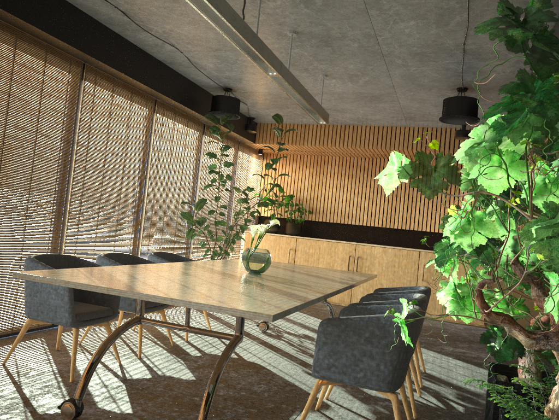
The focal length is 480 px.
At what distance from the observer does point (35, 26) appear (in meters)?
4.66

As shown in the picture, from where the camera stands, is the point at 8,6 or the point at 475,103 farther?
the point at 475,103

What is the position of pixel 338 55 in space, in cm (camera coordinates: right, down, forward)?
(70, -183, 574)

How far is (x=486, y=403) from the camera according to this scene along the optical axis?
6.95ft

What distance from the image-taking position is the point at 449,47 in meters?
5.17

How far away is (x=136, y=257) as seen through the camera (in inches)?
215

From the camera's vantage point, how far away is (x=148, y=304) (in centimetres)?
493

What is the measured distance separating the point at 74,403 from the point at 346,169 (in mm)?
8045

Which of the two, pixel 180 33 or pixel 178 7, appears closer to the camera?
pixel 178 7

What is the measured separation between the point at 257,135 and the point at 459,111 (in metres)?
4.57

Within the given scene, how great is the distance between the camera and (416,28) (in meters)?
4.79

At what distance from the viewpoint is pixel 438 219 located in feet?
31.8

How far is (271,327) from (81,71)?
4084 millimetres

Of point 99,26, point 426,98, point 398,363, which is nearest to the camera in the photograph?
point 398,363

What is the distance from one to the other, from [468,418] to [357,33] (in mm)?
3784

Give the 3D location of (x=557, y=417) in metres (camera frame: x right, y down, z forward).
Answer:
(0.77, 0.57, 1.34)

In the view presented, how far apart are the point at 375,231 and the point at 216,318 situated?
4516 millimetres

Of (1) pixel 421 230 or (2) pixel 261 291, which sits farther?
(1) pixel 421 230

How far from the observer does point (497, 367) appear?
2153 millimetres

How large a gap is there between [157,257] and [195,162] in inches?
110

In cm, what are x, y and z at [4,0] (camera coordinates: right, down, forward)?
(-246, -187, 432)

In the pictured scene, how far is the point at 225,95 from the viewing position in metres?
7.42

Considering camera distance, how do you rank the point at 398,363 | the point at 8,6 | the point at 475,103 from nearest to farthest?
the point at 398,363 → the point at 8,6 → the point at 475,103
